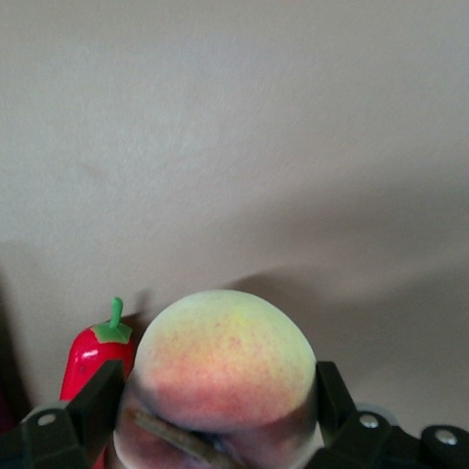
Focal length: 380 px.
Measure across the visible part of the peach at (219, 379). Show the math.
Actual span: about 6.7 cm
Edge pixels: (129, 379), (315, 379)
Span in the image = 315 - 129 = 186 px
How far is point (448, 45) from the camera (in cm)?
18.0
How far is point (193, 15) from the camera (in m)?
0.19
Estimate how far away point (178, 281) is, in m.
0.21
